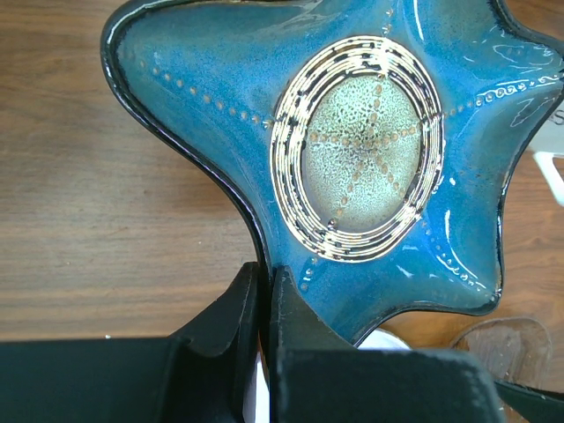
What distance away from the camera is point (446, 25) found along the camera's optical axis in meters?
0.161

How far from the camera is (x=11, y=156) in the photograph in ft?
0.664

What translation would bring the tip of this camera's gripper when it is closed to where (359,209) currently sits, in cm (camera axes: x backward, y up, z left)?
(-2.0, 2.7, -4.3)

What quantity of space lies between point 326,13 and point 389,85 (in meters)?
0.043

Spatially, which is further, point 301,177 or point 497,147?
point 497,147

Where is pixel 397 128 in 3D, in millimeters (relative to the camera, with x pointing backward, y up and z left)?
(-168, 42, -53)

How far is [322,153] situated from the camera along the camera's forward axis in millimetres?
155

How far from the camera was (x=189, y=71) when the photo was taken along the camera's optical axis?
0.125 meters

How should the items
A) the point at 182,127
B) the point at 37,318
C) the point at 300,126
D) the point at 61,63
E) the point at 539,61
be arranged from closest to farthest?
1. the point at 182,127
2. the point at 300,126
3. the point at 539,61
4. the point at 61,63
5. the point at 37,318

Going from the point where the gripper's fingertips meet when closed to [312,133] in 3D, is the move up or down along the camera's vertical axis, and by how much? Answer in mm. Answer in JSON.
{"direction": "up", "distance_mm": 60}

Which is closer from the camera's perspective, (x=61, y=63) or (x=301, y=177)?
(x=301, y=177)

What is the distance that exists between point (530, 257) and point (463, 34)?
0.268m

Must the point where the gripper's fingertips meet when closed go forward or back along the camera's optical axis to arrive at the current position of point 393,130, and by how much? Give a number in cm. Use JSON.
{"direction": "forward", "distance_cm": 1.9}

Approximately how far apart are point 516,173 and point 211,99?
297 mm

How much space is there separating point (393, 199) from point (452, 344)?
0.765 feet

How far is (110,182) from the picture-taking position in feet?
0.723

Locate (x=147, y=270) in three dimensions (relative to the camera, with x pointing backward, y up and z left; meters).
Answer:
(-0.239, -0.039, 0.098)

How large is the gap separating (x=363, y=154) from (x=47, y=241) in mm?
203

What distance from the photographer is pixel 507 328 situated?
35.0cm

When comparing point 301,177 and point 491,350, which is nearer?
point 301,177

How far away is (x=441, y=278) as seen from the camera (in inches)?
7.34

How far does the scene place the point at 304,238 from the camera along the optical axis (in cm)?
15.5

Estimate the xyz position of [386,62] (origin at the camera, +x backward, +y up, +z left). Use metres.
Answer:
(-0.156, 0.070, -0.045)

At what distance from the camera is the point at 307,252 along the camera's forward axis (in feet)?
0.512

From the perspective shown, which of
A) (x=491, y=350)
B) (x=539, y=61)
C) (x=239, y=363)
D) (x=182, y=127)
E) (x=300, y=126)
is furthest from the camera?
(x=491, y=350)

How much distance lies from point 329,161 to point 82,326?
207mm

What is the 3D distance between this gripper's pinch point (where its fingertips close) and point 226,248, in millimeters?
109
